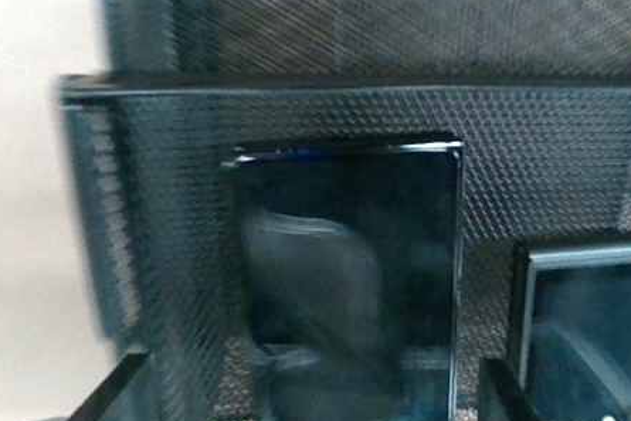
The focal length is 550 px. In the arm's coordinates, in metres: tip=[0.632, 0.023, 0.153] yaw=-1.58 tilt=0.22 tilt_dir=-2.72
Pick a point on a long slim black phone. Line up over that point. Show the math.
Long slim black phone: at (348, 309)
Spot straight below the gripper: (318, 313)
Error right in the picture ≈ 0.010 m
Error up in the picture ≈ 0.000 m
Picture right, in the arm's axes = (cos(yaw), sin(yaw)) = (cos(-1.58), sin(-1.58)) = (-0.009, -1.000)
Picture up, in the arm's axes = (-sin(yaw), cos(yaw)) = (1.000, -0.009)
Move = error right · picture right + error up · picture up = 0.010 · (-0.009, -1.000) + 0.000 · (1.000, -0.009) = (0.000, -0.010) m
New position = tip + move = (0.632, 0.023) + (0.000, -0.010) = (0.632, 0.013) m
Length of the move = √(0.000² + (-0.010)²) = 0.010 m
Lined up before the move (within 0.02 m)? 0.010 < 0.02, so yes
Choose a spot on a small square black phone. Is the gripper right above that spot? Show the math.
Small square black phone: at (624, 332)
Spot straight below the gripper: (318, 313)
Error right in the picture ≈ 0.112 m
Error up in the picture ≈ -0.014 m
Picture right, in the arm's axes = (cos(yaw), sin(yaw)) = (cos(-1.58), sin(-1.58)) = (-0.009, -1.000)
Picture up, in the arm's axes = (-sin(yaw), cos(yaw)) = (1.000, -0.009)
Move = error right · picture right + error up · picture up = 0.112 · (-0.009, -1.000) + (-0.014) · (1.000, -0.009) = (-0.015, -0.112) m
New position = tip + move = (0.632, 0.023) + (-0.015, -0.112) = (0.617, -0.089) m
Length of the move = √((-0.015)² + (-0.112)²) = 0.113 m
Lined up (within 0.02 m)? 0.113 ≥ 0.02, so no
